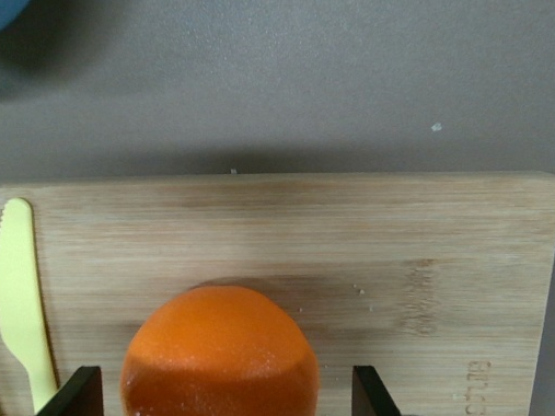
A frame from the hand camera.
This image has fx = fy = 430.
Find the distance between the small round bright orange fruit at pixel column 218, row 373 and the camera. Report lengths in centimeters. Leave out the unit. 14.0
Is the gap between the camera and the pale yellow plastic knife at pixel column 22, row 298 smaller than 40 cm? Yep
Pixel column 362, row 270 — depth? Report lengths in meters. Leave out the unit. 0.184
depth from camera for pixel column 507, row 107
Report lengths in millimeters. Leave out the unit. 181
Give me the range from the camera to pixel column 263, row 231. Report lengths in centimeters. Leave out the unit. 17.9
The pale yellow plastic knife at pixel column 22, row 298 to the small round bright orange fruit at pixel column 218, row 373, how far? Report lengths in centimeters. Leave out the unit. 10.4
